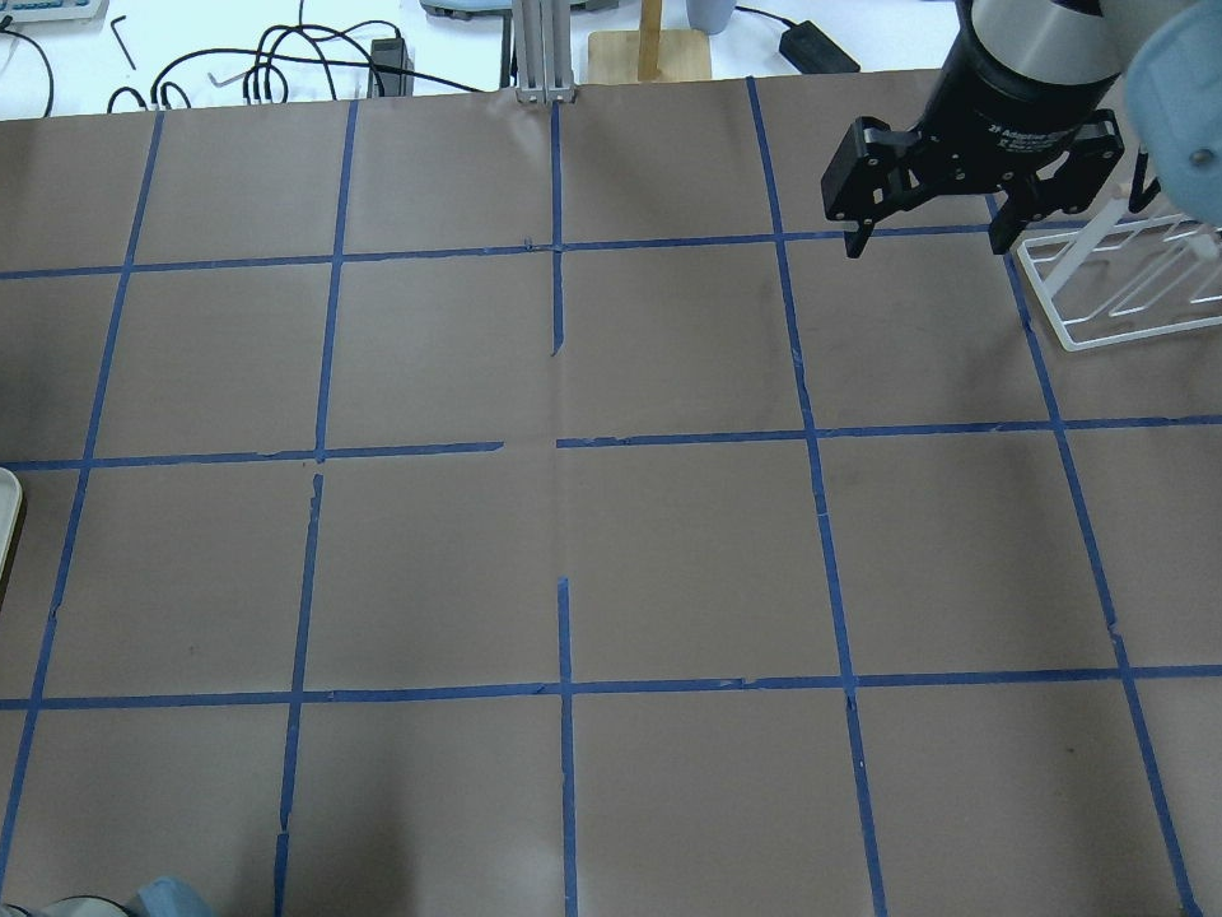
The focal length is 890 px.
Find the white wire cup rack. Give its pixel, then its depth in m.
(1102, 284), 0.919 m
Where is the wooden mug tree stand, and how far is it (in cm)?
(649, 54), 114.6 cm
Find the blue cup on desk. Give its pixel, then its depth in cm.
(710, 17), 117.7 cm
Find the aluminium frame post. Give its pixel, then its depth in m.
(544, 66), 1.019 m
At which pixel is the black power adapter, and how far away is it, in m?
(803, 45), 1.162 m
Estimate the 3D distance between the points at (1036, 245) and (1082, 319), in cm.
9.4
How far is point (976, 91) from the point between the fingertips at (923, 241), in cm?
16.1
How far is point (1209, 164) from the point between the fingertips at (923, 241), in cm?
30.8
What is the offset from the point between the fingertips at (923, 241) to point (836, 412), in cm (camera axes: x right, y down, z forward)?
4.6, 9.4, 30.6
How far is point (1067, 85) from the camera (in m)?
0.402
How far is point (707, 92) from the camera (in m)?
1.060
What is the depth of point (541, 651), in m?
0.799
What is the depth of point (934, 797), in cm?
73.3
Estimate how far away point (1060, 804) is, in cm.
72.7
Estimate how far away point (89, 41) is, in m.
1.280
